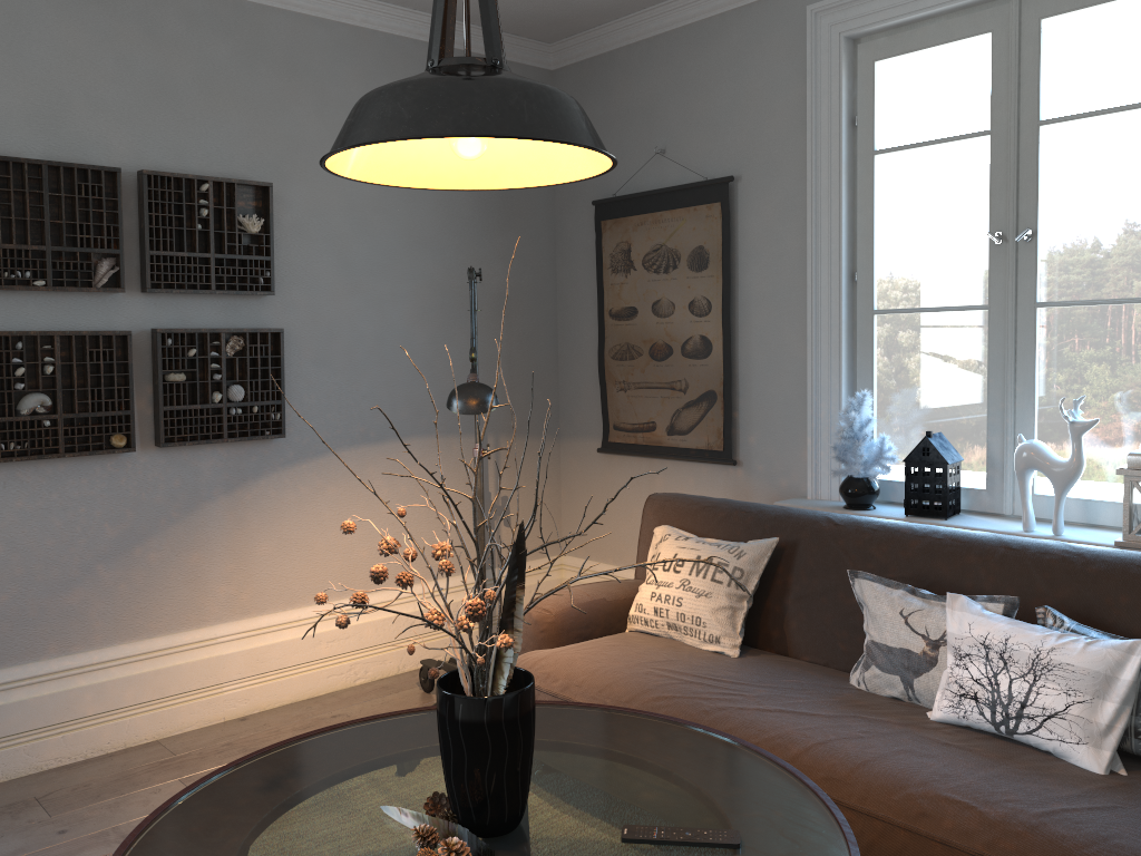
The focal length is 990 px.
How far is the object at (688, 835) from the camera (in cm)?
173.6
